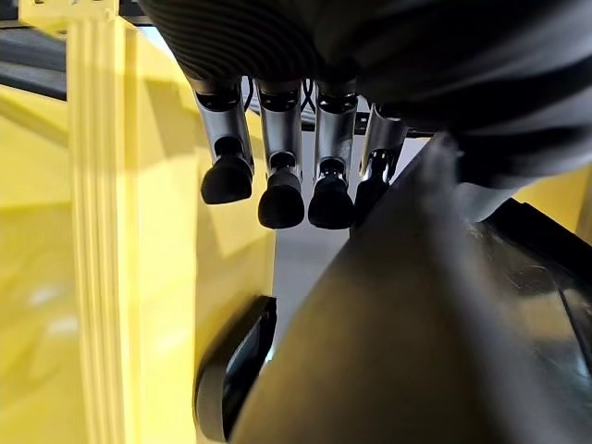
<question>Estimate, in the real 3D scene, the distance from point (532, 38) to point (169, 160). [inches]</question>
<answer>Between point (532, 38) and point (169, 160), the distance is 11.3 inches.</answer>
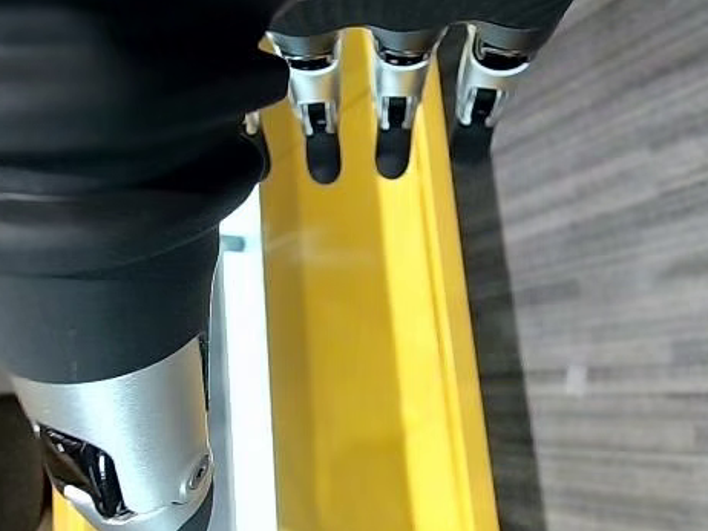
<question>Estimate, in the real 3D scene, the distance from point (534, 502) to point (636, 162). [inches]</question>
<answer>Between point (534, 502) and point (636, 162), the distance is 18.3 inches.</answer>
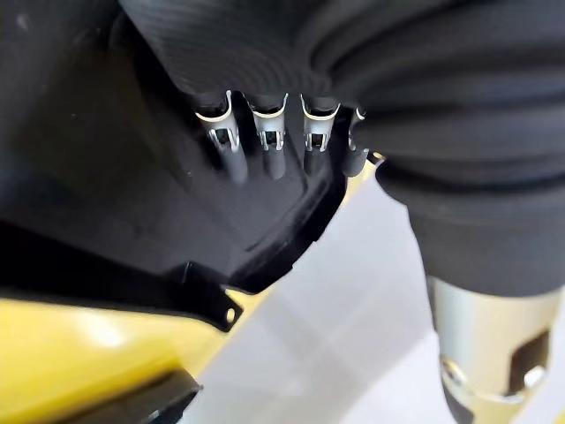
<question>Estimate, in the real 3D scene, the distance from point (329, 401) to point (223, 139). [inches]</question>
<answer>Between point (329, 401) and point (223, 139), the distance is 26.4 inches.</answer>
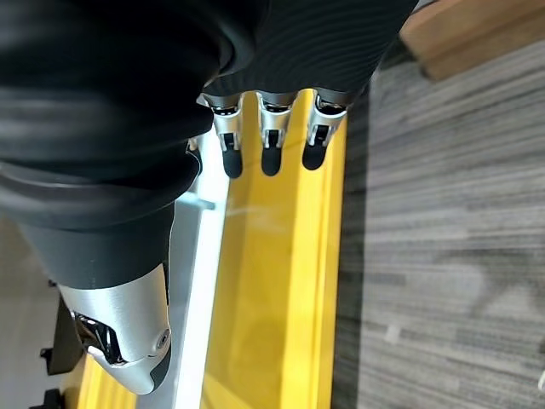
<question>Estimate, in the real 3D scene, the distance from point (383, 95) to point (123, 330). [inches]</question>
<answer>Between point (383, 95) and point (123, 330), the distance is 31.5 inches.</answer>
